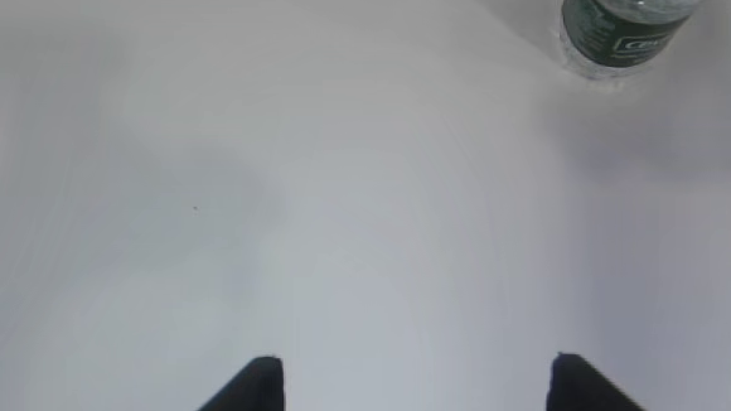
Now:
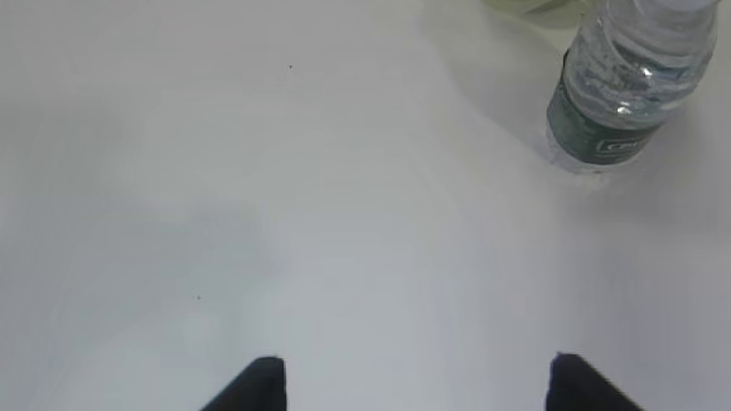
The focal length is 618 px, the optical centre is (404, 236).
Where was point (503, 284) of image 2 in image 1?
[510, 194]
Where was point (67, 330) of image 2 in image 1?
[66, 239]
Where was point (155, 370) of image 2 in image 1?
[157, 279]
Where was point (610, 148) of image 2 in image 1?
[629, 46]
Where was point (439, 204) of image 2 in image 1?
[444, 111]
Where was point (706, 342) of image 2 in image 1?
[716, 253]
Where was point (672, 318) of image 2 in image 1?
[683, 229]
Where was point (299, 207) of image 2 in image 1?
[298, 114]
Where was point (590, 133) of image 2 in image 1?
[608, 29]
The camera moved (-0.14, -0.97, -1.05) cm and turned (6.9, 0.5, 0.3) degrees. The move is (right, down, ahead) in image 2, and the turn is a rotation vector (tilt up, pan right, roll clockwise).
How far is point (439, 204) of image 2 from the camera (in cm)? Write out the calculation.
Match in image 1: (444, 111)
Lens distortion: small
With the camera's turn undone = (444, 111) rotated by (-6.9, -0.5, -0.3) degrees = (438, 187)
Shift in y = 187 - 204 = -17 px
Pixels from centre = 187 - 236 = -49 px
Depth = (focal length * move down - pixels from centre * move ahead) / shift = (618 * (-0.97) - (-49) * (-1.05)) / (-17) = (-599.46 - 51.45) / (-17) = -650.91 / (-17) = 38.3 cm
